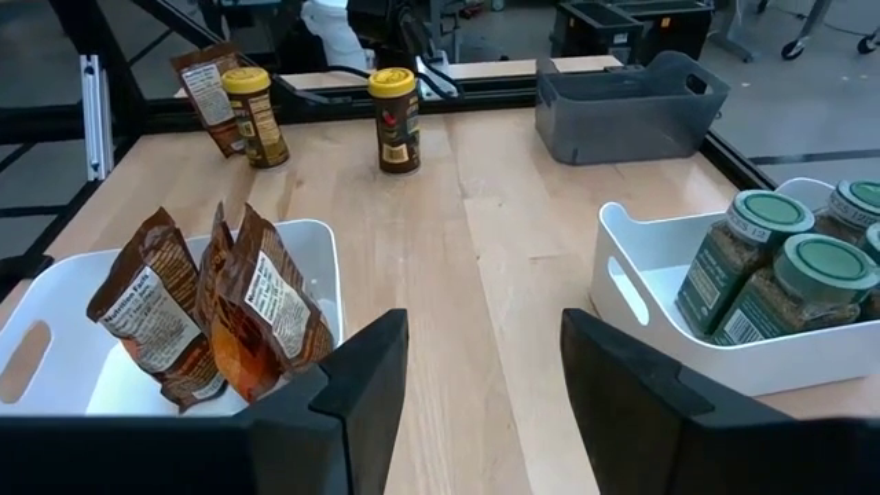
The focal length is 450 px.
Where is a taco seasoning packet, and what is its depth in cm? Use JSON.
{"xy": [270, 308], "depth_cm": 25.0}
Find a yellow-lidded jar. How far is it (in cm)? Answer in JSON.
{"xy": [245, 80], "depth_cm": 46.6}
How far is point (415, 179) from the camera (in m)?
0.510
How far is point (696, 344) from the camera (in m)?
0.242
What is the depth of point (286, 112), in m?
0.613
